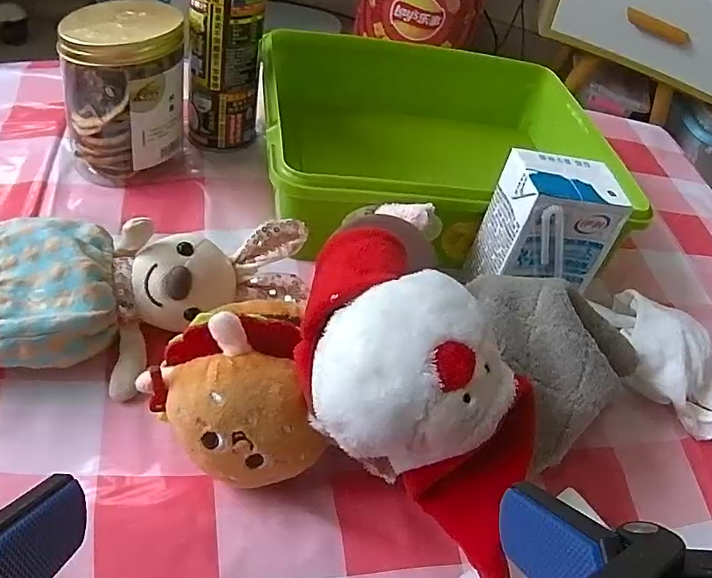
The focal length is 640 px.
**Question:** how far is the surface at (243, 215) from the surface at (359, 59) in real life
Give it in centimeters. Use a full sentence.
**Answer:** Between the surface at (359, 59) and the surface at (243, 215), the distance is 17.8 centimeters.

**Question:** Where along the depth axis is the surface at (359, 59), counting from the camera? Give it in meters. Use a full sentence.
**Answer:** The depth of the surface at (359, 59) is 0.489 meters.

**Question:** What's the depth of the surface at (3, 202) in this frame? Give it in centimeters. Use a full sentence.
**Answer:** Measured from the camera, the surface at (3, 202) is 37.8 centimeters away.

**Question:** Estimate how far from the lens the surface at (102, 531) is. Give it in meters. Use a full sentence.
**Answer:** Measured from the camera, the surface at (102, 531) is 0.249 meters away.

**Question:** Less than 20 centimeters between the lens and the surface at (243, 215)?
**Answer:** Nope.

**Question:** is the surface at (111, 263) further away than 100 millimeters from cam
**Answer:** Yep.

